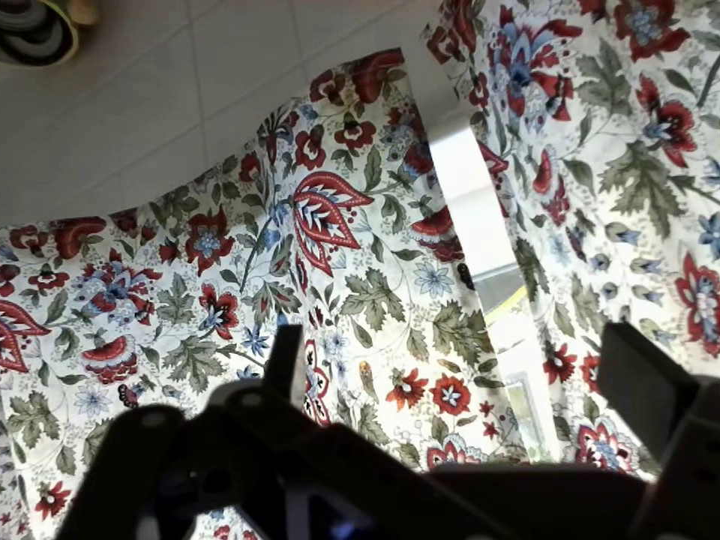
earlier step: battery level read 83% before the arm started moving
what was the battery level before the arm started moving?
83%
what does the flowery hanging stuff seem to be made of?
printed fabric
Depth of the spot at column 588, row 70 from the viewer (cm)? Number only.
22.8
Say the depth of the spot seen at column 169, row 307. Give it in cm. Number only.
37.6
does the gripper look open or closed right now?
it looks open, with a wide gap between its two fingers.
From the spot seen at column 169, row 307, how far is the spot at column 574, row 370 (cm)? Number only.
25.9
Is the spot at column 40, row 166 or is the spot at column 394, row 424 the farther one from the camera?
spot at column 40, row 166
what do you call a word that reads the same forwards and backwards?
it's called a palindrome, like 'level'.
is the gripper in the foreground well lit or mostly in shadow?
it's mostly in shadow, looking almost black against the brighter background.
